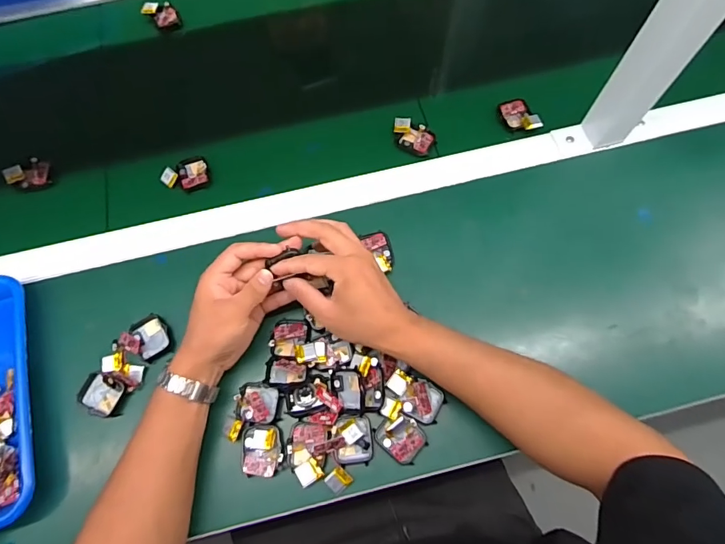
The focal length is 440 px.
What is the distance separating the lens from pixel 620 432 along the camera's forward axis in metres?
0.359

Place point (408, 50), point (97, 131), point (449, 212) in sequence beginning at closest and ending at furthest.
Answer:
point (449, 212) → point (408, 50) → point (97, 131)

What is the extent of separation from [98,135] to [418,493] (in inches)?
52.82

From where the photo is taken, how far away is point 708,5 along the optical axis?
1.206 feet

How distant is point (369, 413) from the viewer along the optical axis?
442mm

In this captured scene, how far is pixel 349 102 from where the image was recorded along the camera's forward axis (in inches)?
49.11

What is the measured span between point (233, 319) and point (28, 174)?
0.359 metres

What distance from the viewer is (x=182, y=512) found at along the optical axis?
387mm

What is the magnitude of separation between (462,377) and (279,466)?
0.629ft

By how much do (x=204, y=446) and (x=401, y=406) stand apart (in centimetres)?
19.4

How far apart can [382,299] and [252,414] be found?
6.88 inches

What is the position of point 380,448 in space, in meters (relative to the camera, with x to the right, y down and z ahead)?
(0.018, 0.170, 0.429)

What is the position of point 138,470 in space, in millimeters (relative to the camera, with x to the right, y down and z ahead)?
(-190, 168, 377)

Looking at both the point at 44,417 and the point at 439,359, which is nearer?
the point at 439,359

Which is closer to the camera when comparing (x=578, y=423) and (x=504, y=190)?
(x=578, y=423)

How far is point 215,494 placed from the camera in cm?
41.4

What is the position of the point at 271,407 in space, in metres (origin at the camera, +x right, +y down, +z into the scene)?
(-0.090, 0.134, 0.442)

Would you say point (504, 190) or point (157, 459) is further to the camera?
point (504, 190)

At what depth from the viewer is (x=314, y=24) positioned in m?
1.115

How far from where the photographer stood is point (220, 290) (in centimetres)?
42.0

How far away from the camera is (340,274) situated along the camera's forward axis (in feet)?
1.278

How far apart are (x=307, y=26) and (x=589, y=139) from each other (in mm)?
851

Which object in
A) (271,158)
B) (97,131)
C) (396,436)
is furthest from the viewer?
(97,131)
